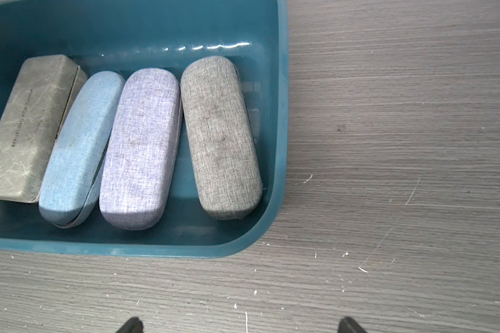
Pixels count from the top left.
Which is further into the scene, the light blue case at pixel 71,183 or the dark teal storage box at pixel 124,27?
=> The dark teal storage box
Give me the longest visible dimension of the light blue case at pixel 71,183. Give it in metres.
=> Around 0.147 metres
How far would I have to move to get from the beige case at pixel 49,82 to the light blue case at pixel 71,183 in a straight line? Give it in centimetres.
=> Around 11.8 centimetres
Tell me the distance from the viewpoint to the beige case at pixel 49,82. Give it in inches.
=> Around 10.1 inches
